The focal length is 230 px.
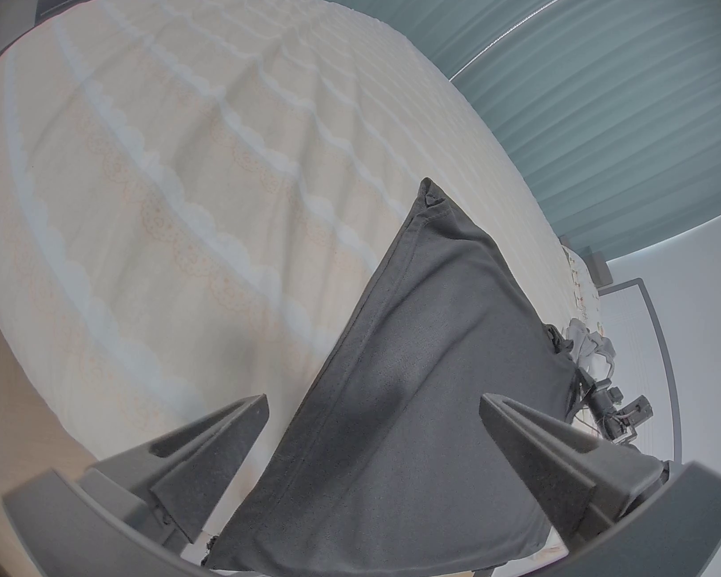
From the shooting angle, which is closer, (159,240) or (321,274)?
(159,240)

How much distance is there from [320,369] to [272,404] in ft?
0.11

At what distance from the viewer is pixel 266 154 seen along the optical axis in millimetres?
152

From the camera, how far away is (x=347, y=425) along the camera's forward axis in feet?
0.41

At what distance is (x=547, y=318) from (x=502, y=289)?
0.918 feet

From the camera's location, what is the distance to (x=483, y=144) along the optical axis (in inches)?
23.82

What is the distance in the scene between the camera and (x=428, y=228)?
23.0cm

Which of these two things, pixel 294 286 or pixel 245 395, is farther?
pixel 294 286

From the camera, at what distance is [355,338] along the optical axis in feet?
0.48

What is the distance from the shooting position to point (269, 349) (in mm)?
121

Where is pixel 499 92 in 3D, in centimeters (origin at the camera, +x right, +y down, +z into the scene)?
(80.0, -114.9, 94.6)

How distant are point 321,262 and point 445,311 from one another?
12.6 cm

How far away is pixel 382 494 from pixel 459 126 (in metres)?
0.73

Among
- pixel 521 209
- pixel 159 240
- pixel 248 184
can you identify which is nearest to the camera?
pixel 159 240

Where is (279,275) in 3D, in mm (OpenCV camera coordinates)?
(-49, -8, 136)

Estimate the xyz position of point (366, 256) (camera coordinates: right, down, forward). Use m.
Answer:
(0.005, -0.025, 0.180)

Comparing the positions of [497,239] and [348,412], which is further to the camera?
[497,239]

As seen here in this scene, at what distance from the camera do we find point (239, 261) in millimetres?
125

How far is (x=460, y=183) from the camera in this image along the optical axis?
345 mm

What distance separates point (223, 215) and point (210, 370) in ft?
0.29

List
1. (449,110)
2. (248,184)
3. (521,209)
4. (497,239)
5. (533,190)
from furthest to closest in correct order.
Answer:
1. (533,190)
2. (521,209)
3. (449,110)
4. (497,239)
5. (248,184)

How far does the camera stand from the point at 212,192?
0.12m

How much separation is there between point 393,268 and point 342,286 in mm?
51
